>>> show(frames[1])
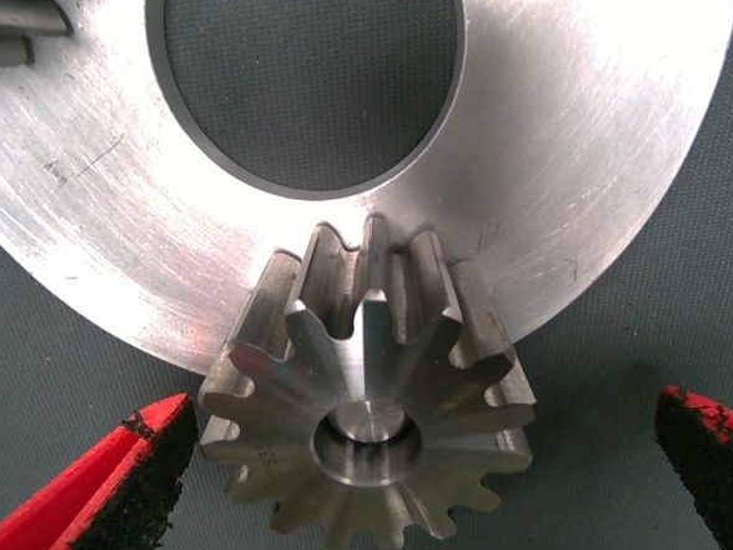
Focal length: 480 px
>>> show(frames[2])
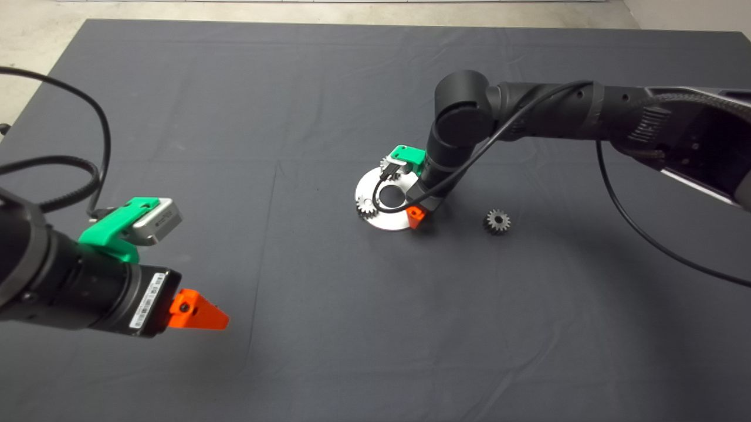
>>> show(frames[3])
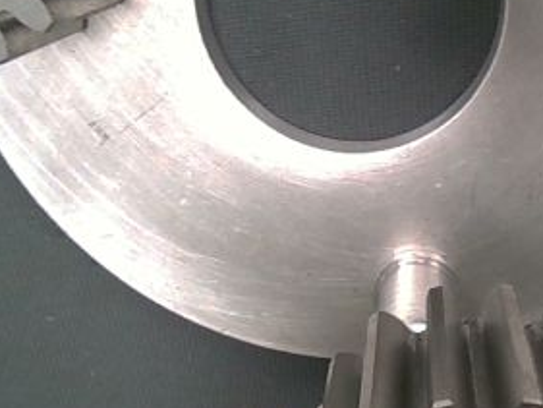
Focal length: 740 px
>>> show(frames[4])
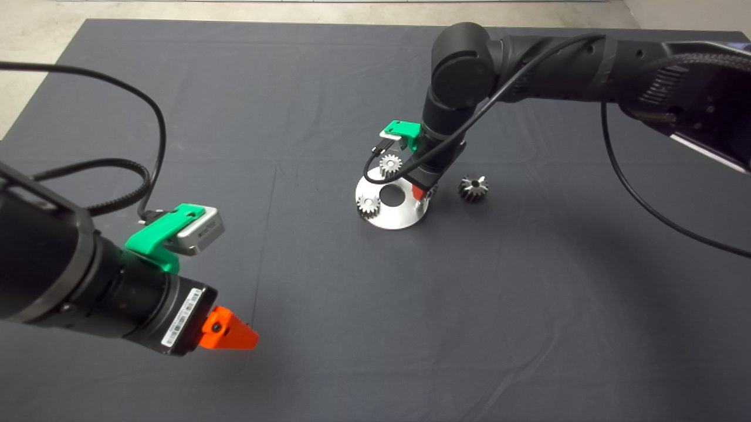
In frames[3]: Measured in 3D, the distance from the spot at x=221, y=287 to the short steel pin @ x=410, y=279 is 38 millimetres.
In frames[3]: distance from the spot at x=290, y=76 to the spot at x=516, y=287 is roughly 57 millimetres
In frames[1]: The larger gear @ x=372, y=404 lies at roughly 77 millimetres from the camera.
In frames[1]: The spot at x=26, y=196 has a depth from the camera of 87 millimetres.
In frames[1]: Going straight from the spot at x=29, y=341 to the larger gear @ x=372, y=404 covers 84 millimetres.
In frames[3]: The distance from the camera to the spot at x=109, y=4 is 122 millimetres.
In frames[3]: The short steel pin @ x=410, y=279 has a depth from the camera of 130 millimetres.
